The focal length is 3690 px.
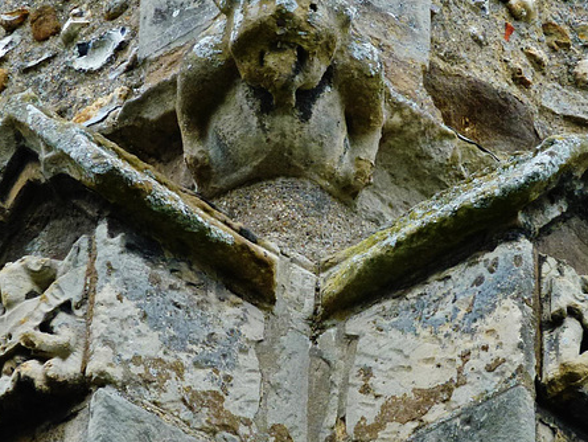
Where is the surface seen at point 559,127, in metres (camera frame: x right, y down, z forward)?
(0.69, -0.24, 9.54)

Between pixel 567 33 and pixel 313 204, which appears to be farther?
pixel 567 33

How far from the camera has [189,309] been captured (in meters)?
7.09

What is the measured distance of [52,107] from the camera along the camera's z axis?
9617mm

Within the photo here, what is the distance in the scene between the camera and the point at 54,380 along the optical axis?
6.56 metres

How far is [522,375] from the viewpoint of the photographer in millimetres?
6567

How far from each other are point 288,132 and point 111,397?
1.51 meters

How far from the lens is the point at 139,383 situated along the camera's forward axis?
669 cm

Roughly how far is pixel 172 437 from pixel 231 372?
0.46 metres

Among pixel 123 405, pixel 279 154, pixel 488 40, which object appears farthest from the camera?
pixel 488 40

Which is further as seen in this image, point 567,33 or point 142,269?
point 567,33

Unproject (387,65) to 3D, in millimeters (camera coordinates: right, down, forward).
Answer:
(221, -366, 8694)

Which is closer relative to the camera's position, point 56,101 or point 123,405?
point 123,405

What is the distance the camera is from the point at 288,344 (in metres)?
7.34

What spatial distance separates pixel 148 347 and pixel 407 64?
2193 millimetres

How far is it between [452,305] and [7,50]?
3513 mm

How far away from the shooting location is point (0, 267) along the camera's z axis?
7712mm

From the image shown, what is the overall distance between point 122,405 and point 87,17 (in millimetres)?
3469

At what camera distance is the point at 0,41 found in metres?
10.4

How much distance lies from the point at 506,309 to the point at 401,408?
30cm

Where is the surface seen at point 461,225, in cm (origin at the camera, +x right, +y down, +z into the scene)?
(32, 1, 709)

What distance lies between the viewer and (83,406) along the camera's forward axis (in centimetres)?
654

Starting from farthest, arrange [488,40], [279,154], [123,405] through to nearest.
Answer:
[488,40]
[279,154]
[123,405]
